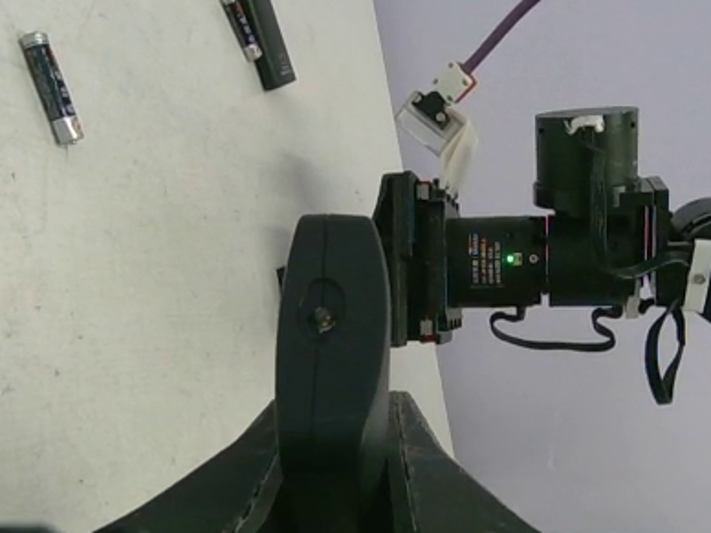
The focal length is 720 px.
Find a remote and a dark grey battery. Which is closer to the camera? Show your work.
Remote: at (250, 10), depth: about 47.0 cm
Dark grey battery: at (37, 50), depth: about 27.8 cm
Compare the depths: 27.8 < 47.0
Closer to the camera: dark grey battery
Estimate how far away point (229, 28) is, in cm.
46.1
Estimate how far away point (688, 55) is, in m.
0.75
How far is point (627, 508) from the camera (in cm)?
78.7
